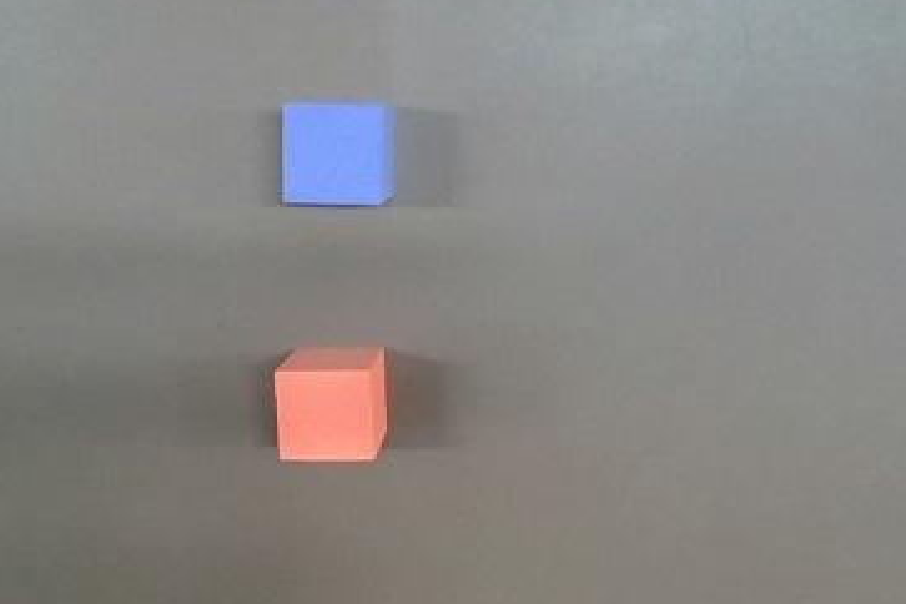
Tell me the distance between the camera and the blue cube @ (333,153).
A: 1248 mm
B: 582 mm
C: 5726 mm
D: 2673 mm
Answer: B
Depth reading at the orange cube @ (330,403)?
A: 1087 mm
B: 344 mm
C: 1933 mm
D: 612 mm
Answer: D
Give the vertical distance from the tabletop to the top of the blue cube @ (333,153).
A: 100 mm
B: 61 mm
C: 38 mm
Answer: B
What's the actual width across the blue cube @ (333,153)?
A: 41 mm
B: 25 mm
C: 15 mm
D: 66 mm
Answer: D
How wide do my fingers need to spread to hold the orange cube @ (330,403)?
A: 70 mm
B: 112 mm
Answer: A
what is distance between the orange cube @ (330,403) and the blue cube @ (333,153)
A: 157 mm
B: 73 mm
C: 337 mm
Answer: A
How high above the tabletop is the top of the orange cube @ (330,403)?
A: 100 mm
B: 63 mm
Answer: B
